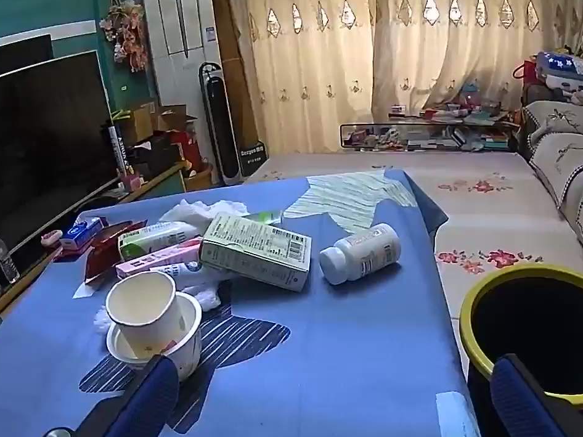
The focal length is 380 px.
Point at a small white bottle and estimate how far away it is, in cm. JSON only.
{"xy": [352, 257], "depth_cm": 39.8}
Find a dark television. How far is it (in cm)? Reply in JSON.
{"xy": [40, 168], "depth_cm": 152.6}
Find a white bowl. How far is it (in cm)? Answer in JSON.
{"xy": [184, 344], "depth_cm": 28.6}
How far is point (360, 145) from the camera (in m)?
2.736
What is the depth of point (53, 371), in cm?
32.8
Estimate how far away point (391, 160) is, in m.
2.429
